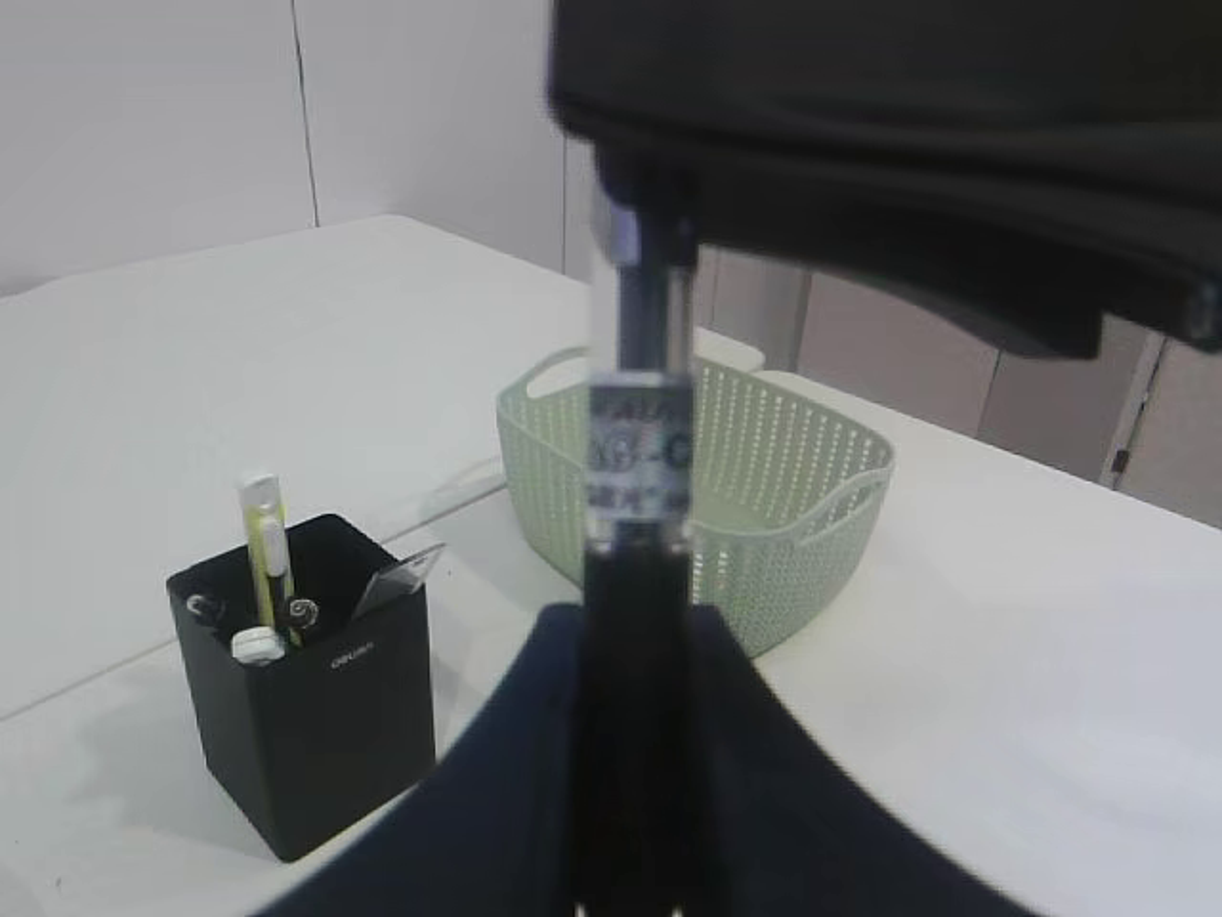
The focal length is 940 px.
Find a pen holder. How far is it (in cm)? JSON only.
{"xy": [312, 736], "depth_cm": 35.5}
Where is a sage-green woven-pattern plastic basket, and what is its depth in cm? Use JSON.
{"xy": [791, 476], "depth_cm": 56.6}
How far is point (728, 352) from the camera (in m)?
0.82
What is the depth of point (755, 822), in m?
0.07
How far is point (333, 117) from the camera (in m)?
1.06
